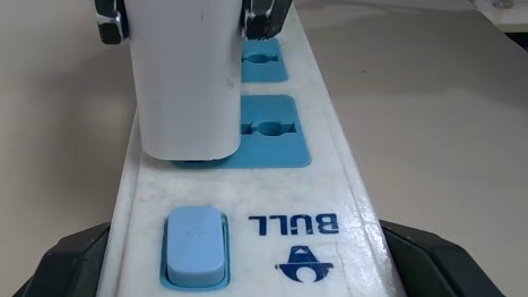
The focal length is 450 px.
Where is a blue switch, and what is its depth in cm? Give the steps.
Location: (195, 247)
Endpoints: (165, 247), (225, 247)
Size in the image = 225 − 165 = 60 px
Real size ≈ 1.1 cm
Distance from the camera = focal length × real size / size in the image = 450 × 1.1 / 60 = 8.3 cm
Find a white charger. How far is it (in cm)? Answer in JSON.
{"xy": [181, 45], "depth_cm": 8.3}
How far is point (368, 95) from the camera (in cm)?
18.2
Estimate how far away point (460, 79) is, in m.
0.191
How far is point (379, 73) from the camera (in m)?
0.195
